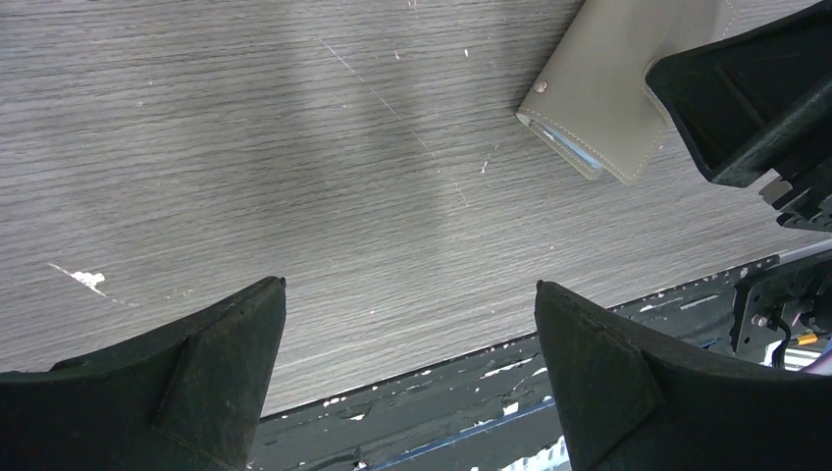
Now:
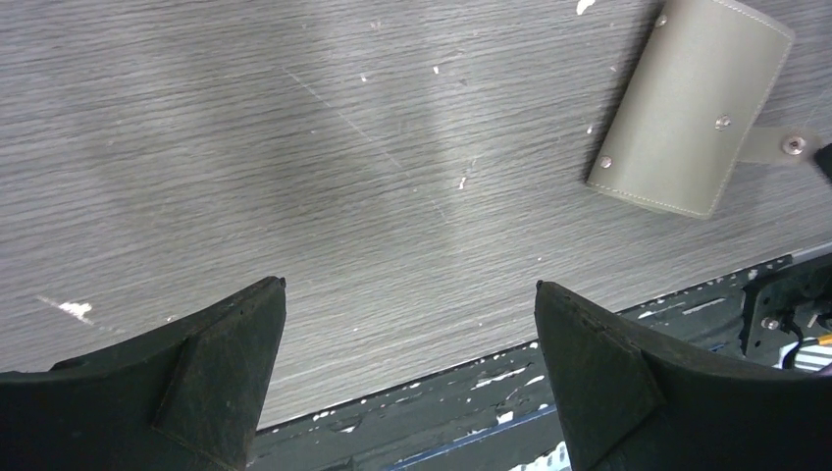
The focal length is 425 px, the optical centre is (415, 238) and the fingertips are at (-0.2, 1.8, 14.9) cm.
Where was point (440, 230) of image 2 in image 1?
[460, 213]
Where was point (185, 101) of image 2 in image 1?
[221, 66]
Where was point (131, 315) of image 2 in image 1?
[146, 288]
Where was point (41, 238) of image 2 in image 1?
[59, 201]
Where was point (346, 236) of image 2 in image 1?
[370, 215]
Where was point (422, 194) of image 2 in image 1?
[445, 176]
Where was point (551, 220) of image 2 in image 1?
[565, 209]
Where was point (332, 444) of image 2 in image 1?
[340, 432]
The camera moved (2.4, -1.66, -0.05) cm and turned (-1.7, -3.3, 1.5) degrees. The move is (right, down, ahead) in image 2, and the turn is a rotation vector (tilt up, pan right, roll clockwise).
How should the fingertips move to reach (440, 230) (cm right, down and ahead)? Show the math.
Same point in image 1: (460, 213)
Lens distortion: small
Corrected for the turn = (460, 213) rotated by (1.7, 3.3, -1.5) degrees = (484, 199)
Disparity in x = 484 − 440 = 44 px
Pixels from centre = 484 − 415 = 69 px
Depth = (focal length × move right − pixels from centre × move ahead) ÷ disparity = (425 × 2.4 − 69 × (-0.05)) ÷ 44 = (1020 − (-3.45)) ÷ 44 = 1023.45 ÷ 44 = 23.3 cm
Right of the camera = (x − centre x) × depth ÷ focal length = (440 − 415) × 23.3 ÷ 425 = 1.4 cm
Down from the camera = (y − centre y) × depth ÷ focal length = (230 − 238) × 23.3 ÷ 425 = -0.4 cm
Offset = (right, down, depth) − fingertips = (1.4, -0.4, 23.3) − (-0.2, 1.8, 14.9) = (1.6, -2.2, 8.4) cm
Is that point where the fingertips would close? no
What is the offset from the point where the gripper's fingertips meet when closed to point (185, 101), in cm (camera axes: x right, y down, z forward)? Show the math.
Same point in image 1: (221, 66)
Lens distortion: small
Corrected for the turn = (221, 66) rotated by (1.7, 3.3, -1.5) degrees = (243, 60)
Disparity in x = 243 − 185 = 58 px
Pixels from centre = 243 − 415 = -172 px
Depth = (focal length × move right − pixels from centre × move ahead) ÷ disparity = (425 × 2.4 − (-172) × (-0.05)) ÷ 58 = (1020 − 8.6) ÷ 58 = 1011.4 ÷ 58 = 17.4 cm
Right of the camera = (x − centre x) × depth ÷ focal length = (185 − 415) × 17.4 ÷ 425 = -9.4 cm
Down from the camera = (y − centre y) × depth ÷ focal length = (101 − 238) × 17.4 ÷ 425 = -5.6 cm
Offset = (right, down, depth) − fingertips = (-9.4, -5.6, 17.4) − (-0.2, 1.8, 14.9) = (-9.2, -7.4, 2.5) cm
Is that point where the fingertips would close? no
